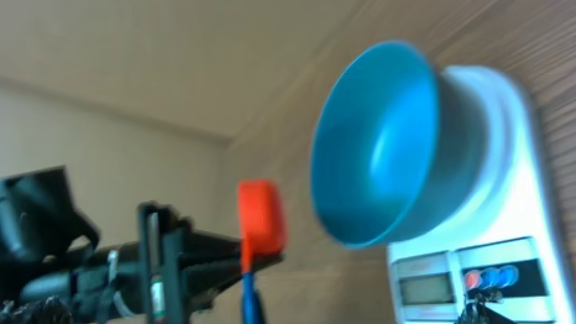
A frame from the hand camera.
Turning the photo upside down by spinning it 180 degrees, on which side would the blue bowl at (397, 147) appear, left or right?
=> left
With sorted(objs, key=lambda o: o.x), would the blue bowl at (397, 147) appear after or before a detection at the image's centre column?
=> after
